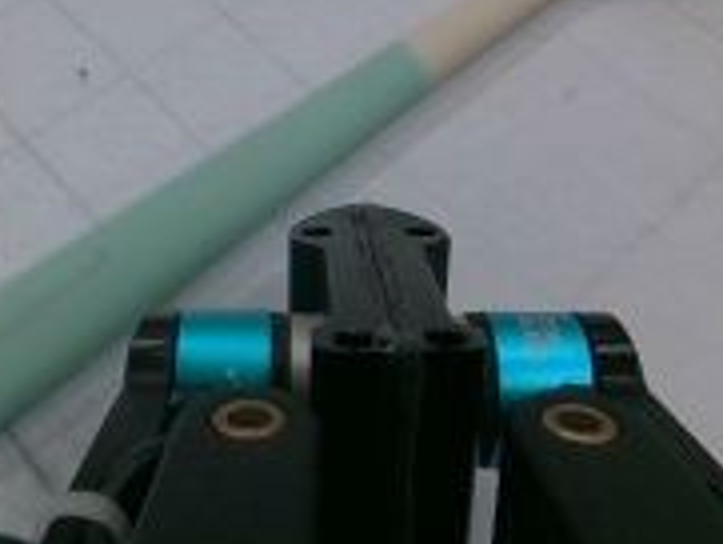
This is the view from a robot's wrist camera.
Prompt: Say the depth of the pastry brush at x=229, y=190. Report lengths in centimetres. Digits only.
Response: 12.1

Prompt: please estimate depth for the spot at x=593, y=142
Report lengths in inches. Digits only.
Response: 5.4

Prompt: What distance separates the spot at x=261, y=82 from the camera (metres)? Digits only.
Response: 0.135

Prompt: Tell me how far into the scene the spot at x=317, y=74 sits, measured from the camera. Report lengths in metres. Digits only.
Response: 0.137

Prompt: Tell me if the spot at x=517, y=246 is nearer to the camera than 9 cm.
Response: Nope.

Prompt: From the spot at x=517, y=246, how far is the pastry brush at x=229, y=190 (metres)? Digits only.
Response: 0.041

